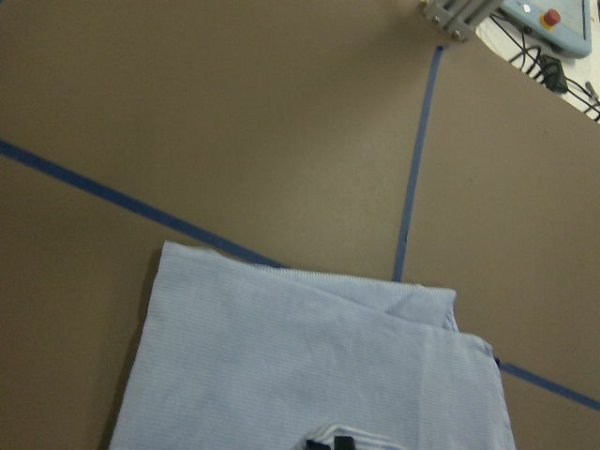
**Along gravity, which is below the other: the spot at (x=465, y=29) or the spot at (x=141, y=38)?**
spot at (x=141, y=38)

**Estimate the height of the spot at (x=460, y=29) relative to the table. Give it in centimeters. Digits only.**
2.0

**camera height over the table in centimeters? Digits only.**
33.6

